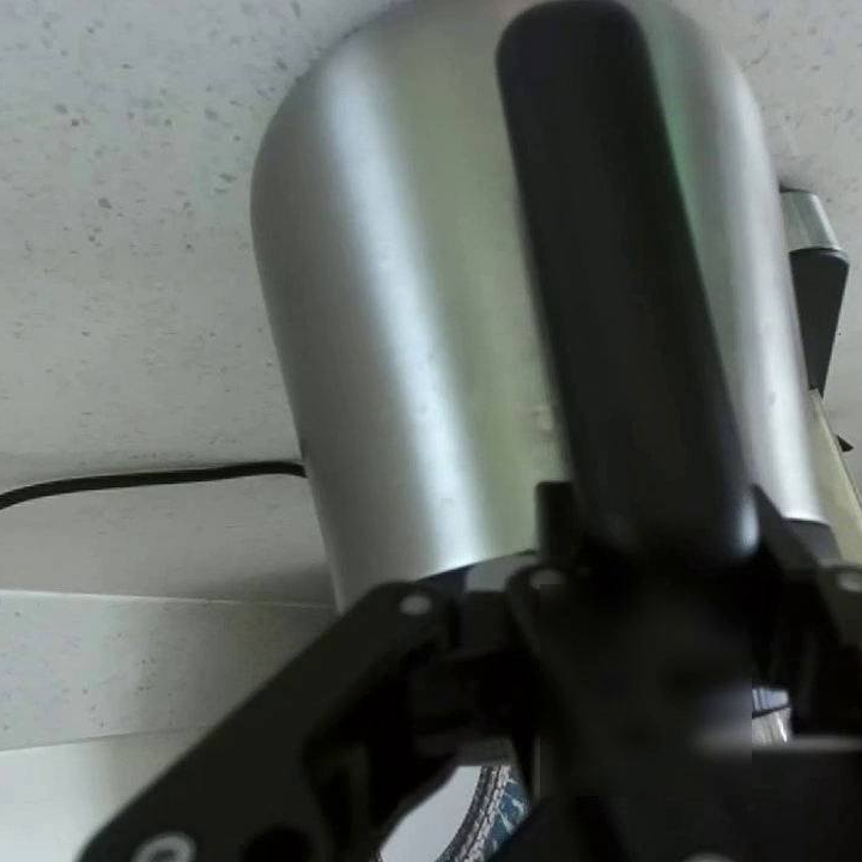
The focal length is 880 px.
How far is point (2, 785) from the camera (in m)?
0.56
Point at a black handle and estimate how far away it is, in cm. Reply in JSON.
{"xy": [618, 275], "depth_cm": 14.5}
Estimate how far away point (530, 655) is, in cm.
10.8
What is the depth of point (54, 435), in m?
0.40
